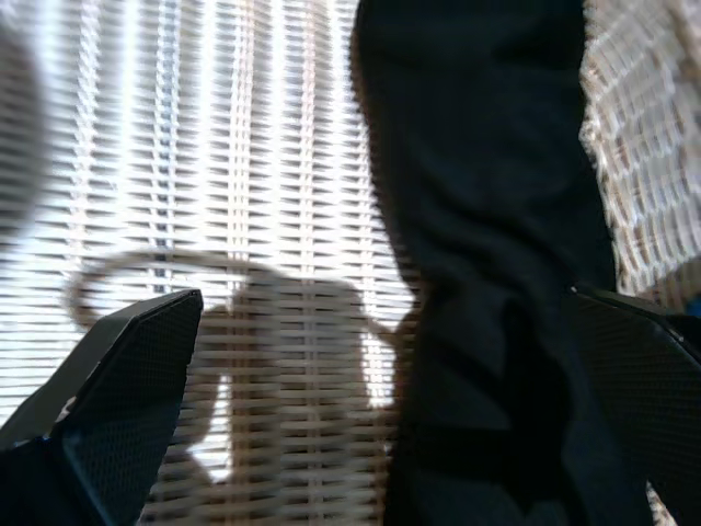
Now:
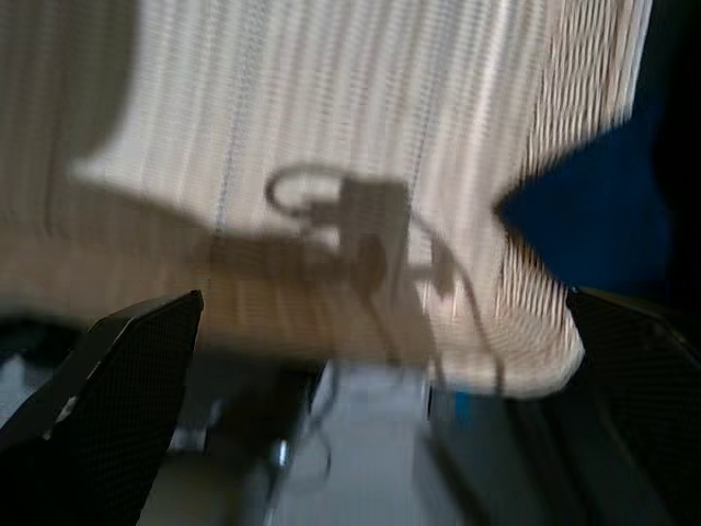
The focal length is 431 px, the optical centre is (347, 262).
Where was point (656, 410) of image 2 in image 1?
on the gripper
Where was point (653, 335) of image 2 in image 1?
on the gripper
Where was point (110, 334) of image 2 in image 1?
on the gripper
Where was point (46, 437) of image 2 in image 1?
on the gripper
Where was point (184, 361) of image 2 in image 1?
on the gripper
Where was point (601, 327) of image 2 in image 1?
on the gripper
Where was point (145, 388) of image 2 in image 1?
on the gripper
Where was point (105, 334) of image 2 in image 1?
on the gripper
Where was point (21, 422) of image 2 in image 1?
on the gripper
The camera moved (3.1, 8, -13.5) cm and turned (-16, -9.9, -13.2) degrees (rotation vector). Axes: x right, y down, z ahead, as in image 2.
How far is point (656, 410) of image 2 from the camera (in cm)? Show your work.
Same point in image 1: it moves with the camera, so can't triangulate
Depth ≈ 7.7 cm
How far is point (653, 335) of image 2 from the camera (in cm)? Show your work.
Same point in image 1: it moves with the camera, so can't triangulate
Depth ≈ 7.6 cm
